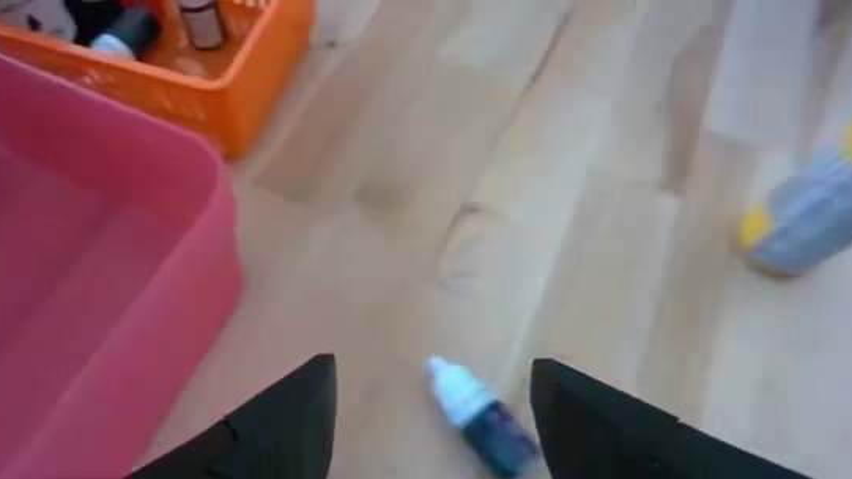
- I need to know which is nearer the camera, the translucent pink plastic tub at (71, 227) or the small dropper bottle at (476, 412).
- The small dropper bottle
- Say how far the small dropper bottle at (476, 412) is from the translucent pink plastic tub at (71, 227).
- 0.182 m
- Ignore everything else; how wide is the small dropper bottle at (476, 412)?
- 0.016 m
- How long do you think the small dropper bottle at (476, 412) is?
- 0.050 m
